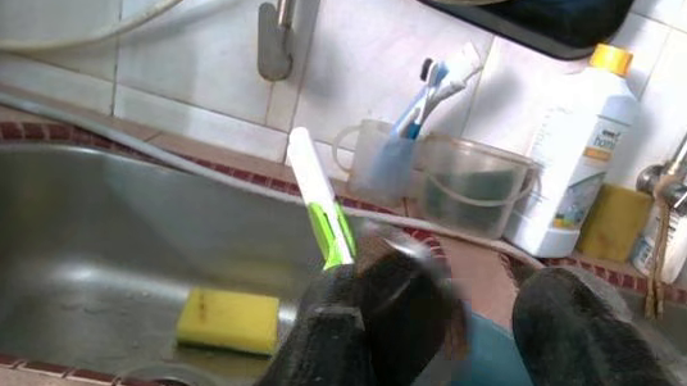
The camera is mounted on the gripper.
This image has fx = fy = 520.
The real-world length of the yellow sponge @ column 235, row 321 comes to approximately 4 in.
